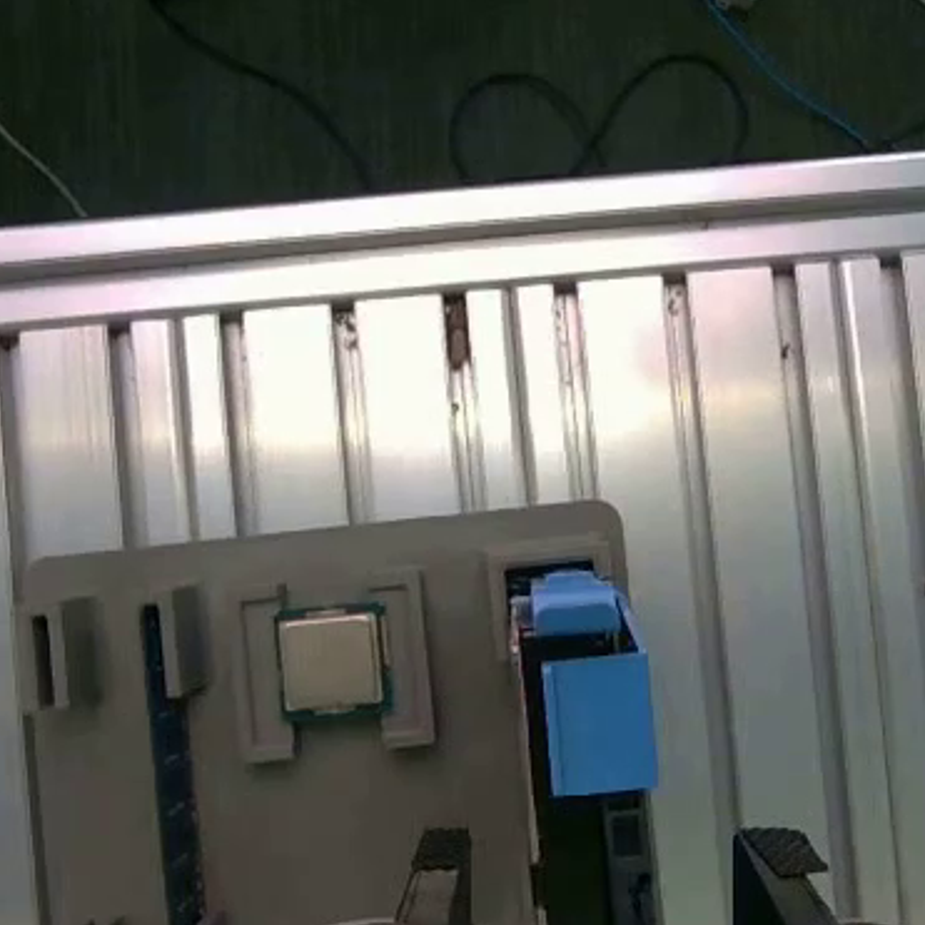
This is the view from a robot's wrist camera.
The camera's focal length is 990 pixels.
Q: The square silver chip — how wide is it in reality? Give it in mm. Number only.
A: 34
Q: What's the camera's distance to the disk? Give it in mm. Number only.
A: 191
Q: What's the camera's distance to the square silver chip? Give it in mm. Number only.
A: 328
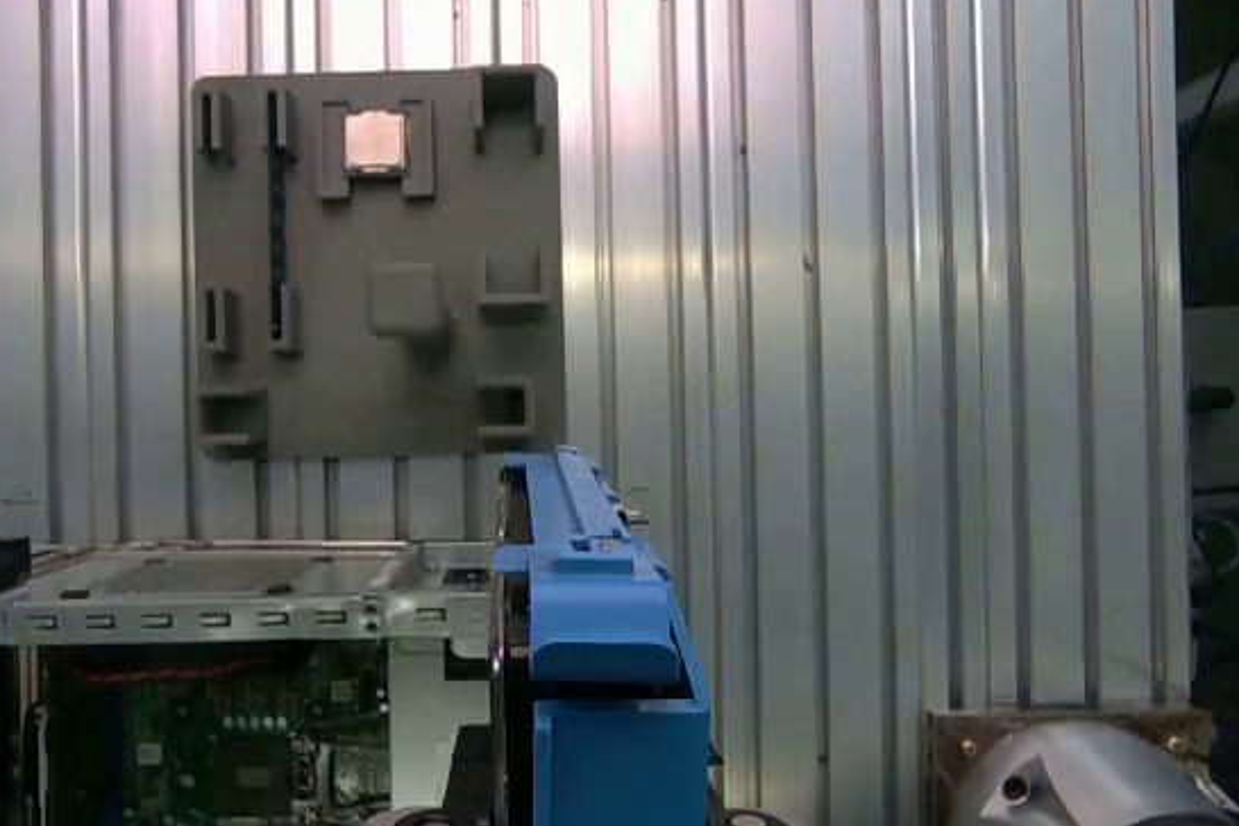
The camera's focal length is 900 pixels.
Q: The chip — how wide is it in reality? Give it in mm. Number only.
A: 33
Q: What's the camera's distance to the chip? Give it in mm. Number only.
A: 498
